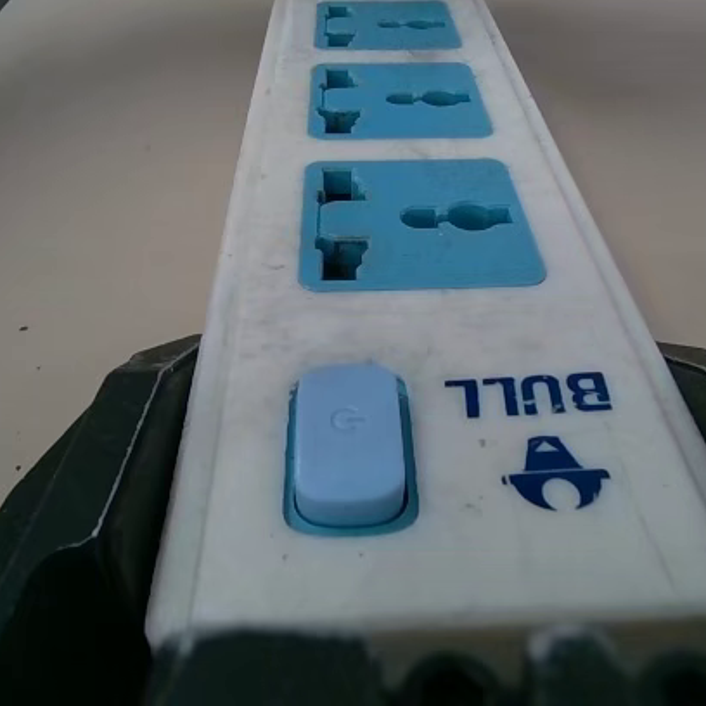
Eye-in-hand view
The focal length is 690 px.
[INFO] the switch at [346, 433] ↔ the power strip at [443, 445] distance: 1.0 cm.
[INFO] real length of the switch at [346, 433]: 1.6 cm.
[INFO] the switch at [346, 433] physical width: 1.1 cm.
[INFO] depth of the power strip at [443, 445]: 6.8 cm.
